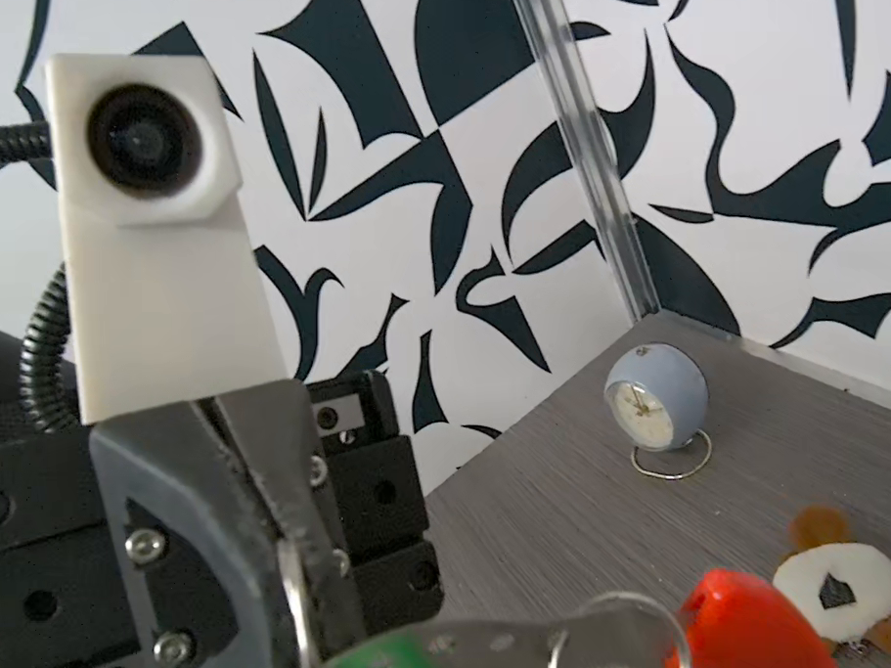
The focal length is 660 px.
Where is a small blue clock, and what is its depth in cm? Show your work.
Position in the image: (655, 381)
Edge pixels: (622, 429), (707, 390)
Apparent span = √((707 − 622)² + (429 − 390)²) = 94 px
True span ≈ 8.4 cm
Depth = focal length × true span / apparent span = 660 × 8.4 / 94 = 59.0 cm
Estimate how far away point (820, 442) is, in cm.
54.5
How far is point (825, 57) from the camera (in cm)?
46.2
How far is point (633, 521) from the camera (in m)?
0.57
